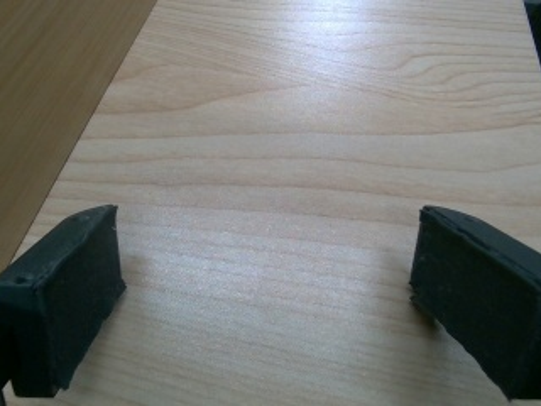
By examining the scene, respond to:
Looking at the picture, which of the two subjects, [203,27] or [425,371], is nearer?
[425,371]

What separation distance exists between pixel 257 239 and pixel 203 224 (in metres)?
0.02

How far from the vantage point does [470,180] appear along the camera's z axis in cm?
12.5

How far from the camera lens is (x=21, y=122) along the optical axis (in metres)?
0.09

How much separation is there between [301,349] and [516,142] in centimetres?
10.3

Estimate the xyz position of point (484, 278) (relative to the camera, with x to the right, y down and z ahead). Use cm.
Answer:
(3.9, 1.4, 7.0)

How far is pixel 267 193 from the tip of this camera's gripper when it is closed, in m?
0.01

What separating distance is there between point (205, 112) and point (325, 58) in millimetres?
54

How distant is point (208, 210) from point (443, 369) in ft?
0.25

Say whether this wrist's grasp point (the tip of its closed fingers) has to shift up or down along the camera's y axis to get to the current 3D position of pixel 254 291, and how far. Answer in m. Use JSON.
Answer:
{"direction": "down", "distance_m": 0.018}

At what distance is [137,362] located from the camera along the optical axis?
0.297 ft

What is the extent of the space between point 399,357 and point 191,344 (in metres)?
0.05

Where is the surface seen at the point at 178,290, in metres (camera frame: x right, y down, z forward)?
(-0.026, 0.024, 0.100)

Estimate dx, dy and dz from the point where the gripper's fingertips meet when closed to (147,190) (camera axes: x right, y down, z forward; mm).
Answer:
(-37, -10, 1)

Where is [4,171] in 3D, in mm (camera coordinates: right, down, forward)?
(-71, -8, 91)

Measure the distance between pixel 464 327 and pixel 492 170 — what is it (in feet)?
0.23

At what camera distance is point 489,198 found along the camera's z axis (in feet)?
0.40

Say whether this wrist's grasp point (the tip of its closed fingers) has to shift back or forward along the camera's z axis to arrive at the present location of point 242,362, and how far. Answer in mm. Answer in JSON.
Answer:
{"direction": "back", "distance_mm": 20}

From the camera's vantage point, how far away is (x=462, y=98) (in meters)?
0.14

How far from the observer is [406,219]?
4.58 inches

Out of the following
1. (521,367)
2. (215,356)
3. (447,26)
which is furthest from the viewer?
(447,26)

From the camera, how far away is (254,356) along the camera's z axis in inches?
3.70

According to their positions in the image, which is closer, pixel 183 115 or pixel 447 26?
pixel 183 115

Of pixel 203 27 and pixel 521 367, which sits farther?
pixel 203 27

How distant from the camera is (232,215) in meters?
0.11

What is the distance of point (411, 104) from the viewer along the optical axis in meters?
0.14

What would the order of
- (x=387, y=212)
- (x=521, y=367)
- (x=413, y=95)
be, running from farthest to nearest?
(x=413, y=95) → (x=387, y=212) → (x=521, y=367)
